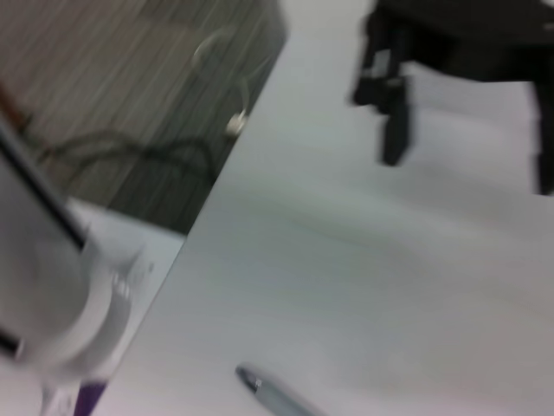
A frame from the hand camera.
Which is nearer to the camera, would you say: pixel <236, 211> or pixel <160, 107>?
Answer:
pixel <236, 211>
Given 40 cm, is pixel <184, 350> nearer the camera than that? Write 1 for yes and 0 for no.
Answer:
1
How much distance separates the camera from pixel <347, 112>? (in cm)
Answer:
37.1
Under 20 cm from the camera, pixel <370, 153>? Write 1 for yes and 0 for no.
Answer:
0
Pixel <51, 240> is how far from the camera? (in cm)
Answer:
62.0
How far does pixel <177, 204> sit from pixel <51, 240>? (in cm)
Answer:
62.9
